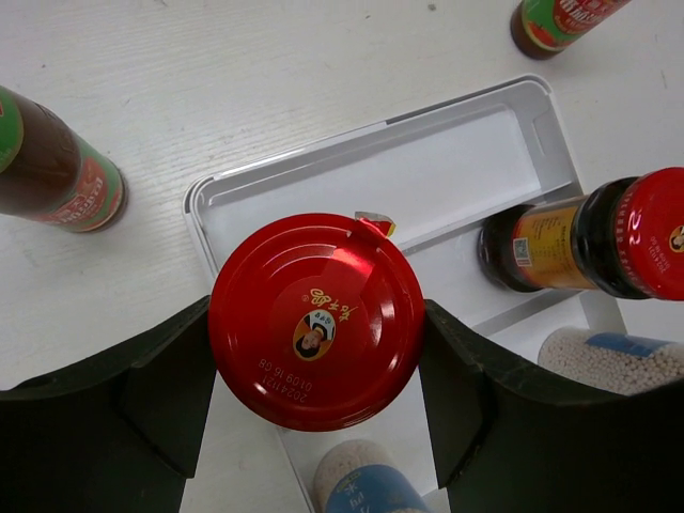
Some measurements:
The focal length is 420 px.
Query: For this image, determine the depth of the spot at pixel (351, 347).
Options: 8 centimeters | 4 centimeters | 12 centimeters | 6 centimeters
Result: 12 centimeters
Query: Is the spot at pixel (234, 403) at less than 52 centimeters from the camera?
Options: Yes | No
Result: Yes
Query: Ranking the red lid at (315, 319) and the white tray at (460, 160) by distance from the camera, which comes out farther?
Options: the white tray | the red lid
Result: the white tray
